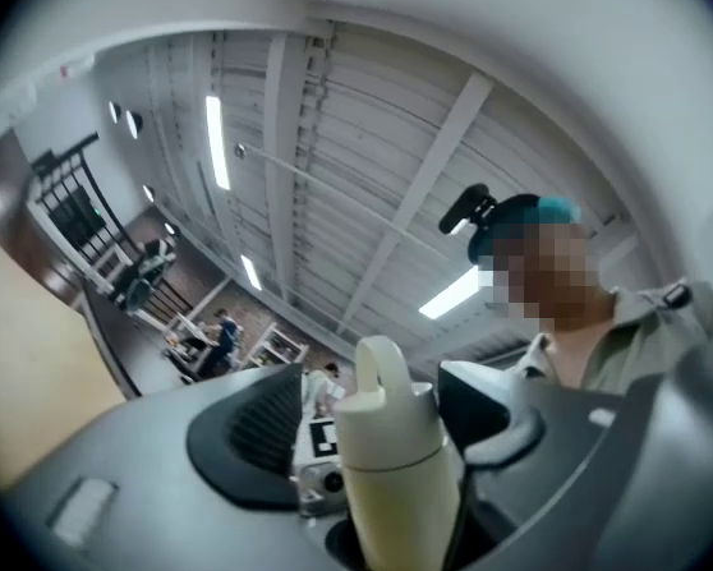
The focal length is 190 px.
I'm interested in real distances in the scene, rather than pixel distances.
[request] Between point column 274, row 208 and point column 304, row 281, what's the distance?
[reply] 1.95 meters
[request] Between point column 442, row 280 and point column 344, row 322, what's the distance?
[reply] 2.31 meters
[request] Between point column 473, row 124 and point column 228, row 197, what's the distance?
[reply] 4.01 meters
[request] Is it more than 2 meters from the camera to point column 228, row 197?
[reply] yes
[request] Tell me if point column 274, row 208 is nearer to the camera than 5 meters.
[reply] yes
